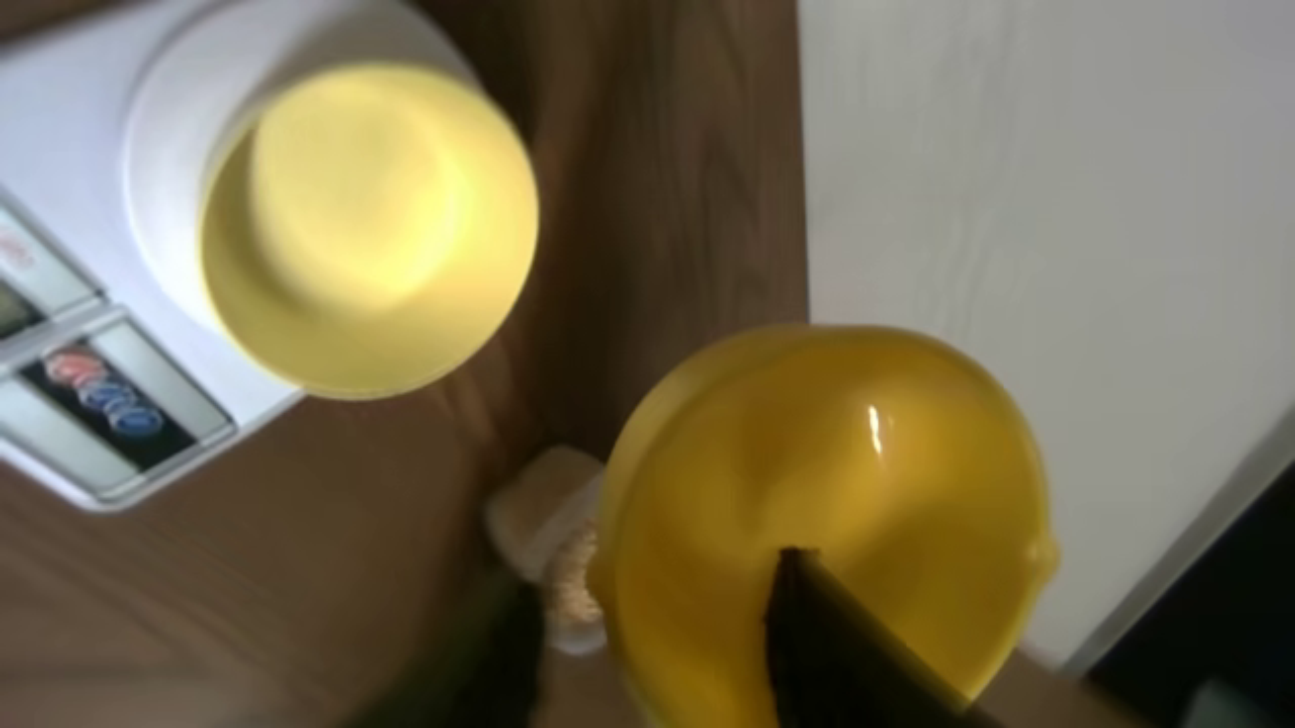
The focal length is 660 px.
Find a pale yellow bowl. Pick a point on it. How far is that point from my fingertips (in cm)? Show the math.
Where the fingertips would meet: pixel (646, 597), depth ≈ 9.5 cm
Pale yellow bowl: pixel (371, 211), depth ≈ 25.9 cm
Forward = object depth - fingertip depth = 25.9 - 9.5 = 16.4 cm
Right of the fingertips ≈ -11.1 cm
Down from the fingertips ≈ -9.5 cm
Straight-line distance = √(forward² + right² + down²) = √(16.4² + (-11.1)² + (-9.5)²) = 22.0 cm
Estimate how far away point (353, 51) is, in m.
0.225
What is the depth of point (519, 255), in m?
0.270
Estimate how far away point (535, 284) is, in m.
0.394
